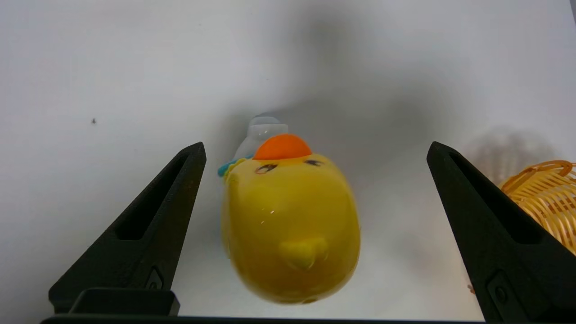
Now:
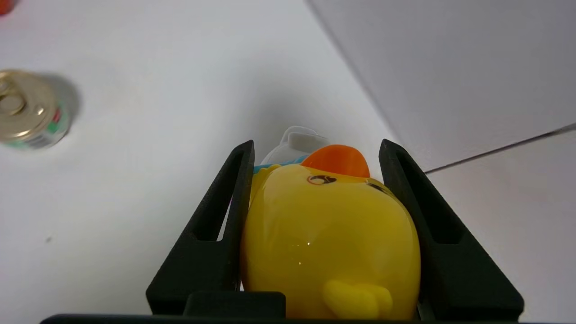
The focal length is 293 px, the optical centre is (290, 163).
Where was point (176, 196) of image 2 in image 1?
[272, 102]
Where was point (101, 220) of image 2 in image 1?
[169, 111]
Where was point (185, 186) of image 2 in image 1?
[286, 91]
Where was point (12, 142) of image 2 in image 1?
out of view
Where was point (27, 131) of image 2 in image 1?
out of view
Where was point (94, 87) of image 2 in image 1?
out of view
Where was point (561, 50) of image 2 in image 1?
out of view
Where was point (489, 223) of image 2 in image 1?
out of view
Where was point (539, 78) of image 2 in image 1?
out of view
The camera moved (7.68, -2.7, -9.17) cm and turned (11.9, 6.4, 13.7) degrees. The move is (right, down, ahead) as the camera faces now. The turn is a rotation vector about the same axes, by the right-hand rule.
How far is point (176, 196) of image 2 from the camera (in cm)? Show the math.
In image 1: (272, 102)
Lens distortion: small
Without the rotation = (272, 102) rotated by (-11.9, -6.4, -13.7) degrees = (233, 173)
Disparity in x = 233 - 176 = 57 px
Pixels from centre = 233 - 290 = -57 px
Depth = (focal length × move right - pixels from centre × move ahead) / disparity = (293 × 7.68 - (-57) × (-9.17)) / 57 = (2250.24 - 522.69) / 57 = 1727.55 / 57 = 30.3 cm
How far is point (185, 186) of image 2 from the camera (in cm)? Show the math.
In image 1: (286, 91)
Lens distortion: small
Without the rotation = (286, 91) rotated by (-11.9, -6.4, -13.7) degrees = (244, 159)
Disparity in x = 244 - 185 = 59 px
Pixels from centre = 244 - 290 = -46 px
Depth = (focal length × move right - pixels from centre × move ahead) / disparity = (293 × 7.68 - (-46) × (-9.17)) / 59 = (2250.24 - 421.82) / 59 = 1828.42 / 59 = 31.0 cm
